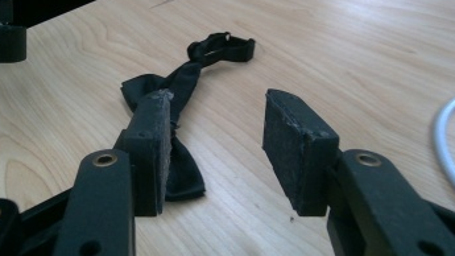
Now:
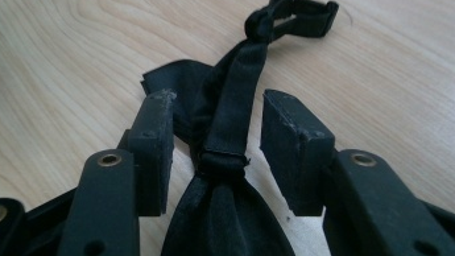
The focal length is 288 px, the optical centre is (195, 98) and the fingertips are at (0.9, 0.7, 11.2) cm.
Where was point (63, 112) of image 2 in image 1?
[67, 109]
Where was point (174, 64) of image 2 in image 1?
[141, 76]
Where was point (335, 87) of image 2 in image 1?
[249, 92]
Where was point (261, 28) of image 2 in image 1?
[197, 52]
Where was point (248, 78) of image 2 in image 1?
[187, 84]
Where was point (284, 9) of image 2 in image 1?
[219, 44]
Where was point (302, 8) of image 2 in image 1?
[233, 43]
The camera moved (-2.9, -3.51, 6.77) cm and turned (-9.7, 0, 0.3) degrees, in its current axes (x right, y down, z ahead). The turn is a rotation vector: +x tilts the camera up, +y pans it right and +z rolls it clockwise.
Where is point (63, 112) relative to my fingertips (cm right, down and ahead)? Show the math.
In image 1: (67, 109)
Lens distortion: small
Corrected for the turn = (67, 109) rotated by (9.7, 0, -0.3) degrees = (66, 61)
Parallax in y = 61 - 112 = -51 px
Pixels from centre = 61 - 98 = -37 px
Depth = (focal length × move down - pixels from centre × move ahead) / parallax = (288 × (-3.51) - (-37) × 6.77) / (-51) = (-1010.88 - (-250.49)) / (-51) = -760.39 / (-51) = 14.9 cm
Right of the camera = (x - centre x) × depth / focal length = (63 - 195) × 14.9 / 288 = -6.8 cm
Down from the camera = (y - centre y) × depth / focal length = (112 - 98) × 14.9 / 288 = 0.7 cm
Offset = (right, down, depth) - fingertips = (-6.8, 0.7, 14.9) - (0.9, 0.7, 11.2) = (-7.7, 0.0, 3.7) cm
Would closing now pinch that exact spot? no
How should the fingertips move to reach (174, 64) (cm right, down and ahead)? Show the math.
In image 1: (141, 76)
Lens distortion: small
Corrected for the turn = (141, 76) rotated by (9.7, 0, -0.3) degrees = (139, 26)
Parallax in y = 26 - 64 = -38 px
Pixels from centre = 26 - 98 = -72 px
Depth = (focal length × move down - pixels from centre × move ahead) / parallax = (288 × (-3.51) - (-72) × 6.77) / (-38) = (-1010.88 - (-487.44)) / (-38) = -523.44 / (-38) = 13.8 cm
Right of the camera = (x - centre x) × depth / focal length = (174 - 195) × 13.8 / 288 = -1.0 cm
Down from the camera = (y - centre y) × depth / focal length = (64 - 98) × 13.8 / 288 = -1.6 cm
Offset = (right, down, depth) - fingertips = (-1.0, -1.6, 13.8) - (0.9, 0.7, 11.2) = (-1.9, -2.3, 2.6) cm
Would closing now pinch that exact spot? no
